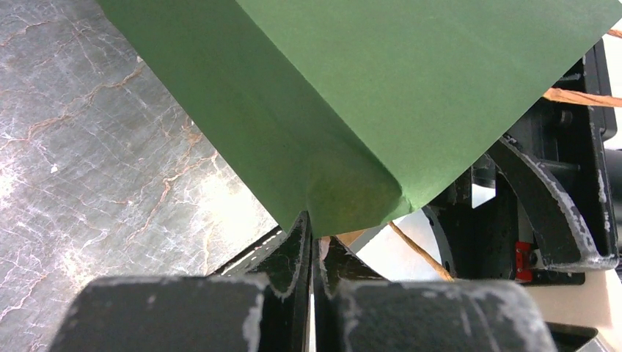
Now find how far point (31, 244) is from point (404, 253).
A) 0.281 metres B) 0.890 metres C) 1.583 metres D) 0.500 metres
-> D
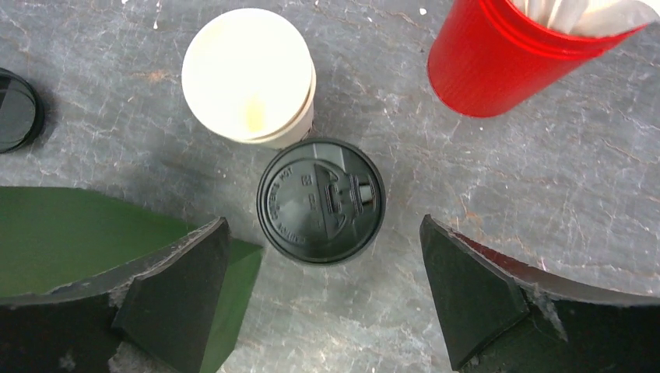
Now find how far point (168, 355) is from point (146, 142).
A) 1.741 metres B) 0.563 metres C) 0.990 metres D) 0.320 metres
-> D
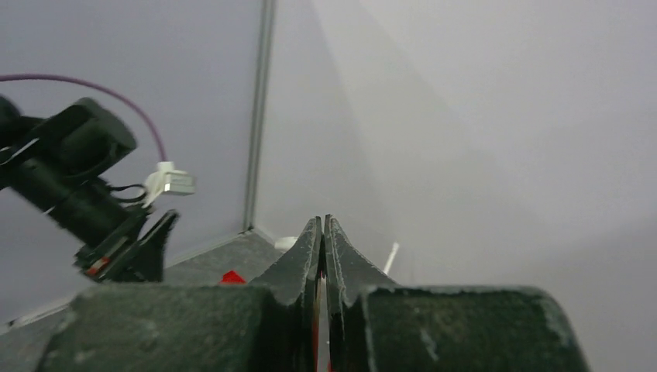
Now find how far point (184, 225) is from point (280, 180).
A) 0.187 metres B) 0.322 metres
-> B
